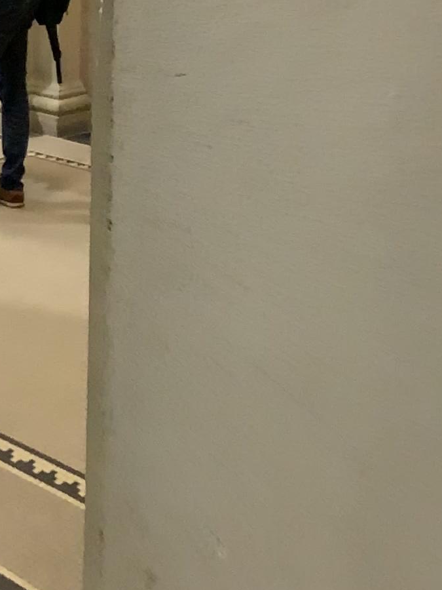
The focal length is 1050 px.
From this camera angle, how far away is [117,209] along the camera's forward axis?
28.5 inches

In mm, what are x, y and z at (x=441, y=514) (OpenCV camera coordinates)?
(121, 121, 594)

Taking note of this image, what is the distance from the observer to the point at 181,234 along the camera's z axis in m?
0.65

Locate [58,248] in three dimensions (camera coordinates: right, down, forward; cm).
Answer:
(-66, -19, 424)

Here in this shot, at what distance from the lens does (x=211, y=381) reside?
67 centimetres

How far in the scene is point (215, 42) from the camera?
597 mm

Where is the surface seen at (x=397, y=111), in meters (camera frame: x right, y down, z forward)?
(0.09, -0.09, 0.55)

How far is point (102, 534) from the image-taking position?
2.47 feet

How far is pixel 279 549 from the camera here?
67 centimetres

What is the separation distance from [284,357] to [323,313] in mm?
42

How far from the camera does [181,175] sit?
64cm

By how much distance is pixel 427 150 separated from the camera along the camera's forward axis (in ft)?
1.77

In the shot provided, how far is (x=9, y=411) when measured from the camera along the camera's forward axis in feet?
9.61
